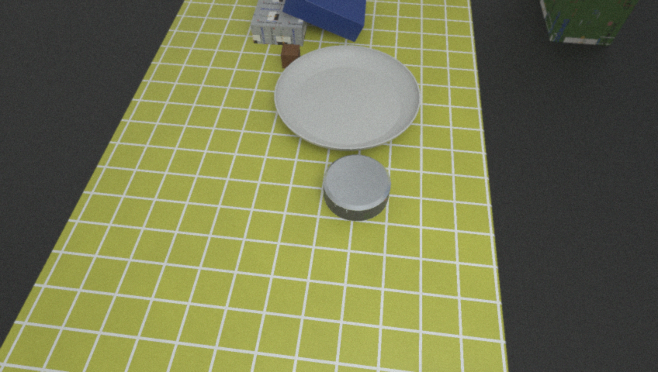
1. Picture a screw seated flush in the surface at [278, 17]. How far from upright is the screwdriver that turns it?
~0°
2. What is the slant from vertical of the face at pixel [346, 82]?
~90°
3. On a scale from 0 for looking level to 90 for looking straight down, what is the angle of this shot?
~56°
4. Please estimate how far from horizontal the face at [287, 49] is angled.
~0°
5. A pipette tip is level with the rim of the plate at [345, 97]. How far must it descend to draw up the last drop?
~2 cm
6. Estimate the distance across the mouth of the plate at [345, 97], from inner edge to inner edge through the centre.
~21 cm
